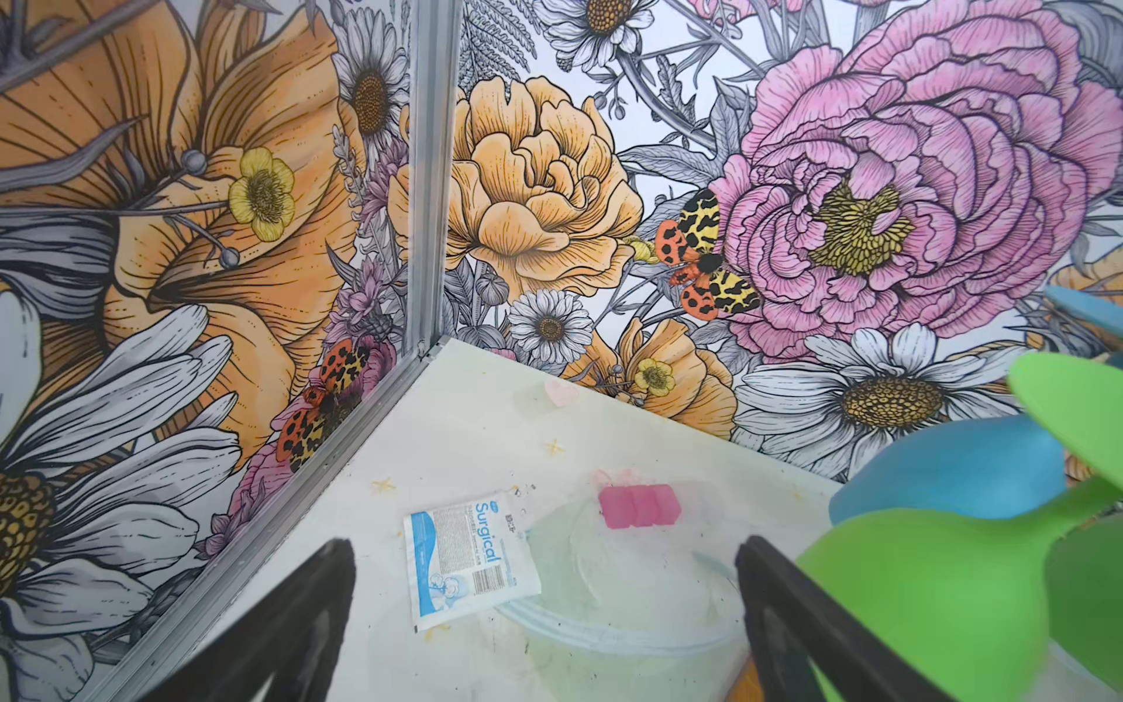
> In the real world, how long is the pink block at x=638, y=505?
91 mm.
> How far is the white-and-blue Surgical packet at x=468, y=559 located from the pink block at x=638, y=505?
190 mm.
